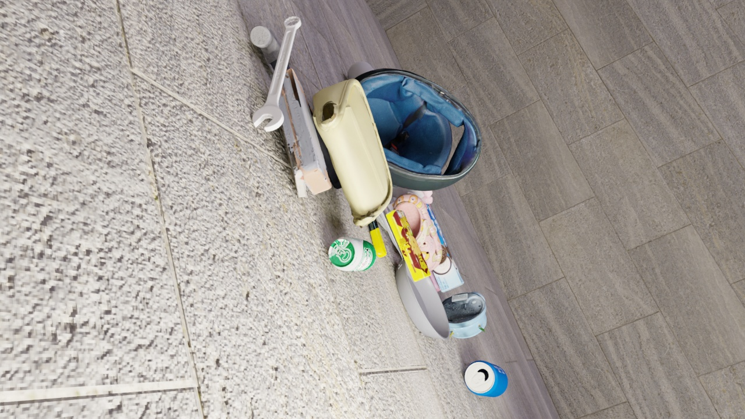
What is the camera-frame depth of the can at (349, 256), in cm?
85.1
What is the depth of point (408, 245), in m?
1.078
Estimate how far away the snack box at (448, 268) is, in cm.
133.5
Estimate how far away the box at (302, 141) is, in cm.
84.5
